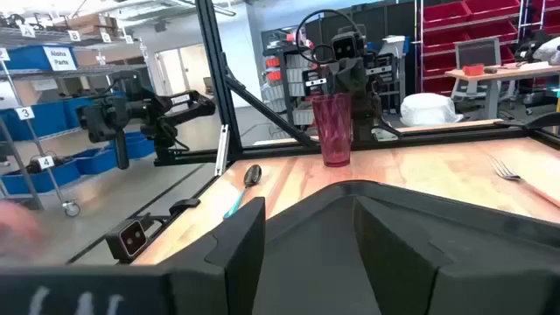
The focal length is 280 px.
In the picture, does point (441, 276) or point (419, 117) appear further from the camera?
point (419, 117)

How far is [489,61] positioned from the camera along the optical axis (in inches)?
106.52

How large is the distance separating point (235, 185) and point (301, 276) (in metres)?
0.339

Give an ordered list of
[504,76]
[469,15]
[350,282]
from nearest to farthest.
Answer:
[350,282]
[504,76]
[469,15]

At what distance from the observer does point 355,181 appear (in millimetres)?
513

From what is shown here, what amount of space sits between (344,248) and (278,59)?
8.023ft

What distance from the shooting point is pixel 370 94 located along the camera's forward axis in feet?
2.192

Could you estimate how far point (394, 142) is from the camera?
710mm

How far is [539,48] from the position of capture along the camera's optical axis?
1929 millimetres

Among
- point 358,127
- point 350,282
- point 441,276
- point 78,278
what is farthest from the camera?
point 358,127

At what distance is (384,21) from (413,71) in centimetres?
76.3

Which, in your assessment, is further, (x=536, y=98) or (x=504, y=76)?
(x=536, y=98)

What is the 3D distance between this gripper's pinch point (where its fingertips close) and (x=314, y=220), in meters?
0.354

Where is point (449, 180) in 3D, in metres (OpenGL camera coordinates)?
(0.302, -0.039, -0.505)

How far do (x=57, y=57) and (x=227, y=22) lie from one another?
9.203 feet

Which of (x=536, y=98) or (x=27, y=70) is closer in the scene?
(x=27, y=70)

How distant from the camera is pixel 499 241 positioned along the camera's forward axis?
341mm

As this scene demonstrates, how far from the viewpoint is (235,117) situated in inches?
32.00

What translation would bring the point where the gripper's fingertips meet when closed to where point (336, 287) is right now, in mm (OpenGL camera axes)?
(51, -124, -204)

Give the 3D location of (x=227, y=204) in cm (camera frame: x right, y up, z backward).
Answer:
(-10.5, -8.9, -55.5)

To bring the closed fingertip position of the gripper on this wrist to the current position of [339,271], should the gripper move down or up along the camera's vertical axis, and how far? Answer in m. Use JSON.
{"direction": "down", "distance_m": 0.116}

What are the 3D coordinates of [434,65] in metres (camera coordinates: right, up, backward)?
(2.007, 1.222, -3.668)

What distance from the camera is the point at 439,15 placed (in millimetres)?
3566

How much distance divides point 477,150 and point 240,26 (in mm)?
4957

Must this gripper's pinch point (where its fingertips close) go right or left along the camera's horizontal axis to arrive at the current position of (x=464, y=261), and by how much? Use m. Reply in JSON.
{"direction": "right", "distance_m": 0.028}

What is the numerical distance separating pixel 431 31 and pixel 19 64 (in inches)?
176.78

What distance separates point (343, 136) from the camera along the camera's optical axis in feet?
2.041
